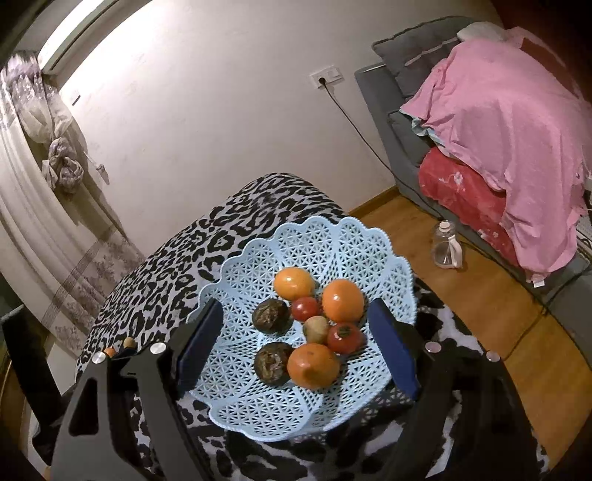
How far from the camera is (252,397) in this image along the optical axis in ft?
0.529

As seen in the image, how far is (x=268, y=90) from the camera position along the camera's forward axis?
1.011 meters

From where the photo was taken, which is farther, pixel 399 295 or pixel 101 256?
pixel 101 256

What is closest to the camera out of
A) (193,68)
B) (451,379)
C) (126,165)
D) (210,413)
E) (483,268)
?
(451,379)

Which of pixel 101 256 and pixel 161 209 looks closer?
pixel 101 256

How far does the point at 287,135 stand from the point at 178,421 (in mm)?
1277

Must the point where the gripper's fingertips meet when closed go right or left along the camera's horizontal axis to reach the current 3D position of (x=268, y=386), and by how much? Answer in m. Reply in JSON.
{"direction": "left", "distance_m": 0.024}

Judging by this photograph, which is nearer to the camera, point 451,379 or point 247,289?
point 451,379

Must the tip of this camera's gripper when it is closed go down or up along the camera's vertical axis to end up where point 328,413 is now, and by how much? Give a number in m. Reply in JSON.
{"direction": "down", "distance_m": 0.076}

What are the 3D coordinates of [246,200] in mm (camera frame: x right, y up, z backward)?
(-111, 101, -528)

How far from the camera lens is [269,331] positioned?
0.216 m

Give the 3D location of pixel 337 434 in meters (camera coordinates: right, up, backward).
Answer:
(0.033, -0.142, -0.121)

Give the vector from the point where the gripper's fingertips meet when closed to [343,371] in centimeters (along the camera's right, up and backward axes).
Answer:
(3.9, -6.7, -3.1)

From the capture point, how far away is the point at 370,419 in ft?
0.395

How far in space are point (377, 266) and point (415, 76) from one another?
4.103 ft

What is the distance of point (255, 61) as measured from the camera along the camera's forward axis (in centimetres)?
91.2

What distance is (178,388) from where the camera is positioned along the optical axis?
6.1 centimetres

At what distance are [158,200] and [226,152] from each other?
0.496 meters

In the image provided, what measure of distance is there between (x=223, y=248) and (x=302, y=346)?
286 mm

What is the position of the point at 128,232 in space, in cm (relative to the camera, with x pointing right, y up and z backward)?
(-107.9, 6.6, -120.5)

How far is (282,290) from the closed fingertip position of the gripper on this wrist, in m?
0.102

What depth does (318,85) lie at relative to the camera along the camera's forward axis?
1.038m

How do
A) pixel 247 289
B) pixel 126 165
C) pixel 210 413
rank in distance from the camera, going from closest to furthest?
pixel 210 413 < pixel 247 289 < pixel 126 165

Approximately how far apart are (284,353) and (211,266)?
0.250 m

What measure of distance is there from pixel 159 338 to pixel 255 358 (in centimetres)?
23.2

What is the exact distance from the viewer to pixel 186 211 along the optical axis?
4.047ft

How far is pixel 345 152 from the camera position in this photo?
1251 millimetres
